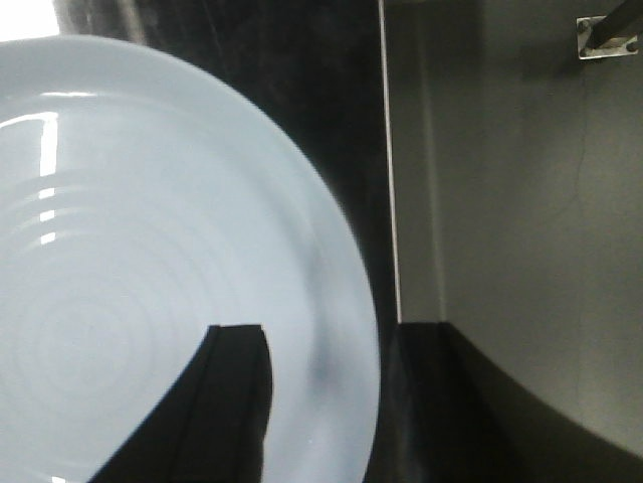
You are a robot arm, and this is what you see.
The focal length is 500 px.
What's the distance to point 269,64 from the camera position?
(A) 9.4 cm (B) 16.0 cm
B
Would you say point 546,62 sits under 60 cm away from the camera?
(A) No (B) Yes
A
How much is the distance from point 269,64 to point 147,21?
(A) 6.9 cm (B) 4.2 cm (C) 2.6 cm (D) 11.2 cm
B
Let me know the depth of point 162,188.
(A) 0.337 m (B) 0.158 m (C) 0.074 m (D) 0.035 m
B
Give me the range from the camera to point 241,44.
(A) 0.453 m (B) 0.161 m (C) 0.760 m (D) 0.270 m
B
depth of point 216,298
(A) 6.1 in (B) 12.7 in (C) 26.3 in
A
